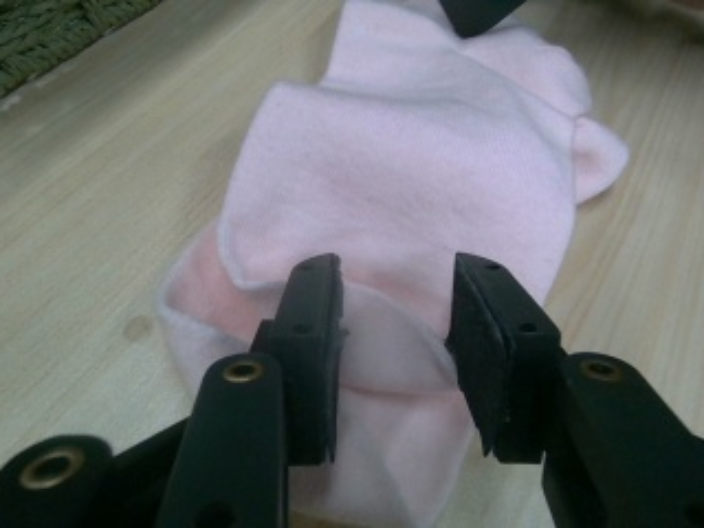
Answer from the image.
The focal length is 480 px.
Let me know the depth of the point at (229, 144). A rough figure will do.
Roughly 14 cm.
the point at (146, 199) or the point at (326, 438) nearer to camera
Closer: the point at (326, 438)
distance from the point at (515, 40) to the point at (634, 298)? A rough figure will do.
I get 11 cm.
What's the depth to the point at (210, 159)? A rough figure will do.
Somewhere near 14 cm.
